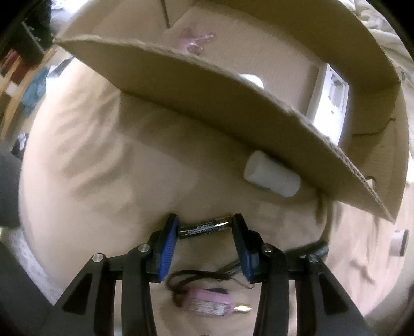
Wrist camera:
Question: How far off is the battery at (x=204, y=227) from whoever took this picture?
(A) 4.2 inches
(B) 8.7 inches
Answer: A

Question: Check whether the distance from the camera to point (x=248, y=266) is below 1.3 inches.
(A) No
(B) Yes
Answer: A

Question: In the actual world, the battery at (x=204, y=227) is how far from point (x=185, y=115)?
(A) 5.9 inches
(B) 3.4 inches
Answer: B

Question: What's the 3D distance point (x=248, y=266) to the tan bedsheet at (x=103, y=160)?
(A) 20.4 inches
(B) 5.0 inches
(C) 10.1 inches
Answer: B

Question: Let me know the depth of the tan bedsheet at (x=103, y=160).
(A) 2.6 inches
(B) 4.3 inches
Answer: B

Question: what is distance of point (x=311, y=116) to the camera
(A) 1.1 inches
(B) 4.8 inches
(C) 1.8 inches
(D) 3.0 inches
Answer: B

